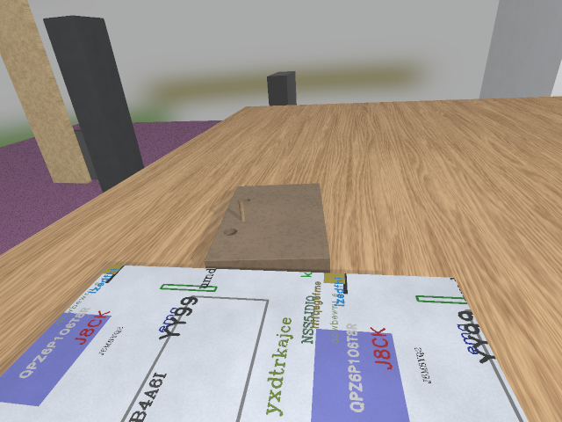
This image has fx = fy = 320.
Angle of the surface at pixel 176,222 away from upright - 90°
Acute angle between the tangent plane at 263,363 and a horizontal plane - 0°
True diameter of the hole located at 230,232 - 11 mm
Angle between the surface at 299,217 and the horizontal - 0°
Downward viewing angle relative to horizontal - 27°
